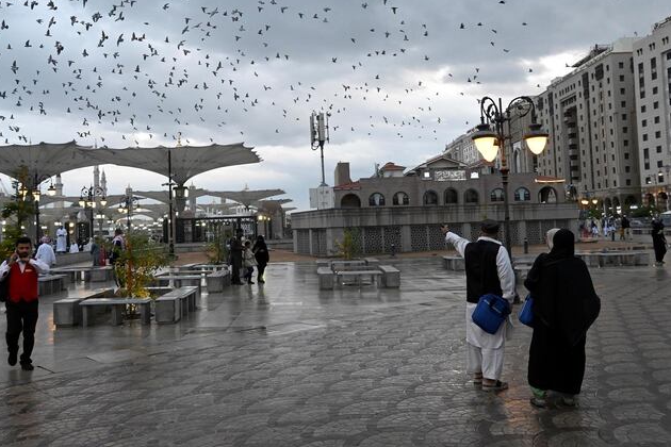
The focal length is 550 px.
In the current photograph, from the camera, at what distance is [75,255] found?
32.2 m

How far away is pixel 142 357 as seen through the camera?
7945mm

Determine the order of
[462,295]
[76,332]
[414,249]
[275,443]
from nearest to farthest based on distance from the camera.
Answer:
[275,443], [76,332], [462,295], [414,249]

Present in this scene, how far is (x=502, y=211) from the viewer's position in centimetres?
3530

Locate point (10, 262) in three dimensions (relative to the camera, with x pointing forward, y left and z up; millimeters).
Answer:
(7163, 4266, -507)

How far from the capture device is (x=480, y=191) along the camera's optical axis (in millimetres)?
40242

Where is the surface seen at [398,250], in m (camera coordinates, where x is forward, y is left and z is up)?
(33.72, -3.91, -1.66)

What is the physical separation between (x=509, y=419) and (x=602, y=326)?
534 centimetres

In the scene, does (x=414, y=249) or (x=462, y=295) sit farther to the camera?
(x=414, y=249)

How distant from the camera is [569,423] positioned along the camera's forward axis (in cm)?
479

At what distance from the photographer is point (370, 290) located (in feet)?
52.2

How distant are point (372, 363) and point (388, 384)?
1.03m

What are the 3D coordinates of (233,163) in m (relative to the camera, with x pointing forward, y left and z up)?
(47.57, 8.91, 5.28)

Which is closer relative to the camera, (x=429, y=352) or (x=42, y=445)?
(x=42, y=445)

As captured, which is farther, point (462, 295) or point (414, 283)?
point (414, 283)

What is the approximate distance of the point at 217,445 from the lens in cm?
450

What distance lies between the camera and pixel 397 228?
33.9 meters

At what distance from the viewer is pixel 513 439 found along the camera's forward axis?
14.6 ft

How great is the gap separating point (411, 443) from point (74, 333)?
7.73m

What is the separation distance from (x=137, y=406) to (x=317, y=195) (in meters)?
29.2

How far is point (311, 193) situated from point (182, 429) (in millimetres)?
30607

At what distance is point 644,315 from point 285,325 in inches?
265

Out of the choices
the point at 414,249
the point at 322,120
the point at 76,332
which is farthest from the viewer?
the point at 322,120
